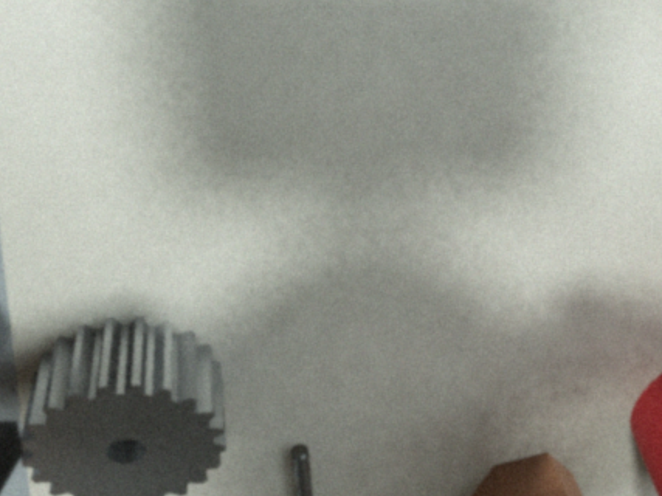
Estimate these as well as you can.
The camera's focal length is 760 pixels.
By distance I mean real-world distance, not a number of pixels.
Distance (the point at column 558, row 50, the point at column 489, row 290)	68mm
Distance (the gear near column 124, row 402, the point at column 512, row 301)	103mm
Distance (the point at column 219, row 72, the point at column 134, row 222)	41mm
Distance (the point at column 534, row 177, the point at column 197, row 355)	95mm
